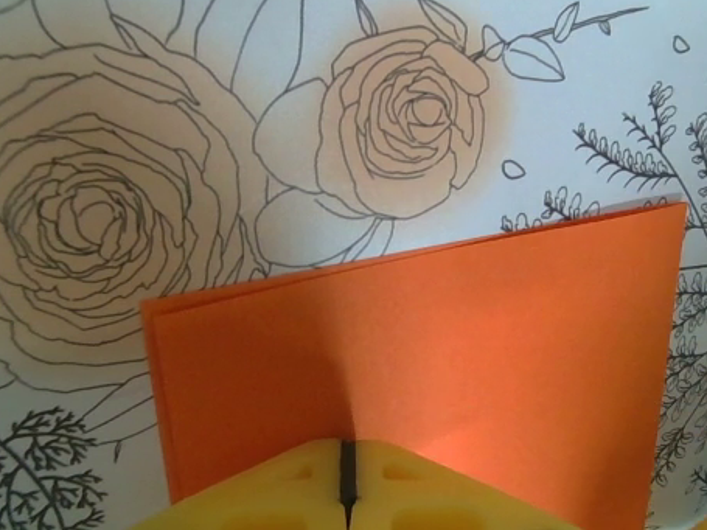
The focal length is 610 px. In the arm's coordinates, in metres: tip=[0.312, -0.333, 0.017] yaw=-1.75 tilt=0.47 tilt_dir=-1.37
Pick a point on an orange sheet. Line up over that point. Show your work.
Orange sheet: pixel (505, 356)
Where the gripper would land: (344, 464)
Offset right in the picture ≈ 0.029 m
Offset up in the picture ≈ 0.012 m
Picture right, in the arm's axes = (cos(yaw), sin(yaw)) = (cos(-1.75), sin(-1.75)) = (-0.178, -0.984)
Picture up, in the arm's axes = (-sin(yaw), cos(yaw)) = (0.984, -0.178)
Move = offset right × picture right + offset up × picture up = 0.029 × (-0.178, -0.984) + 0.012 × (0.984, -0.178) = (0.007, -0.031) m
New position = tip + move = (0.312, -0.333) + (0.007, -0.031) = (0.319, -0.364) m
Distance to move = √(0.007² + (-0.031)²) = 0.032 m
Lined up before the move (within 0.02 m)? 0.032 ≥ 0.02, so no
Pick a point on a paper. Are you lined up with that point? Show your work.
Paper: pixel (36, 22)
Where the gripper would land: (344, 464)
Offset right in the picture ≈ -0.035 m
Offset up in the picture ≈ 0.065 m
Picture right, in the arm's axes = (cos(yaw), sin(yaw)) = (cos(-1.75), sin(-1.75)) = (-0.178, -0.984)
Picture up, in the arm's axes = (-sin(yaw), cos(yaw)) = (0.984, -0.178)
Move = offset right × picture right + offset up × picture up = -0.035 × (-0.178, -0.984) + 0.065 × (0.984, -0.178) = (0.070, 0.023) m
New position = tip + move = (0.312, -0.333) + (0.070, 0.023) = (0.382, -0.310) m
Distance to move = √(0.070² + 0.023²) = 0.074 m
Lined up (within 0.02 m)? 0.074 ≥ 0.02, so no
